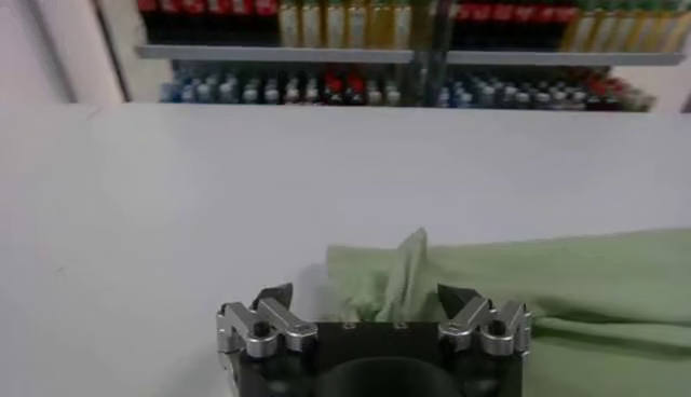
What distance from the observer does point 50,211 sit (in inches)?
12.93

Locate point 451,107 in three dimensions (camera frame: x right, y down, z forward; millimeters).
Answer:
(390, -356, 1307)

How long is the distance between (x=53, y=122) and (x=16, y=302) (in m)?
0.332

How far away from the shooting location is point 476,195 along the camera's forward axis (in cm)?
37.8

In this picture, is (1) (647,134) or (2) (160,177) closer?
(2) (160,177)

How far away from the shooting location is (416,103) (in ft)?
3.962

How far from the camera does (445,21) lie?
3.411ft

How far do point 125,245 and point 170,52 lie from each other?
1.022 m

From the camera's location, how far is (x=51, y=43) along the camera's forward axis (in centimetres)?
149.6

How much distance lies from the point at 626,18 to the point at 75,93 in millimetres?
2212

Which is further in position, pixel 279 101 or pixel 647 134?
pixel 279 101

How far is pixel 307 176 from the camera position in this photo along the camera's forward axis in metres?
0.396

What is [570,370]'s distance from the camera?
22.5 centimetres

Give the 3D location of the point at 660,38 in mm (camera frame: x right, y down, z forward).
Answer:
(1080, -570, 1215)

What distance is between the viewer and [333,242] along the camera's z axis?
31.2 centimetres

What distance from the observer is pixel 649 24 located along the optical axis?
3.899ft

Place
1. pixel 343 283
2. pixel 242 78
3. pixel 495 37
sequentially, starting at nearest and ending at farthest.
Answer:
pixel 343 283, pixel 495 37, pixel 242 78

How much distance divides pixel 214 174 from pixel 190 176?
0.081 ft

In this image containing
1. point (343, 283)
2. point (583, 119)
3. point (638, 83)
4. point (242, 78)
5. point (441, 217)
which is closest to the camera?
point (343, 283)

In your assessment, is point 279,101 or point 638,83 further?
point 638,83

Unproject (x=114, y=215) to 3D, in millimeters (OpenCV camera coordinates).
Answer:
(-215, 10, 330)

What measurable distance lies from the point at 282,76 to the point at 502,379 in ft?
4.536

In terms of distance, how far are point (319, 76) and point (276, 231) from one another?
45.80 inches
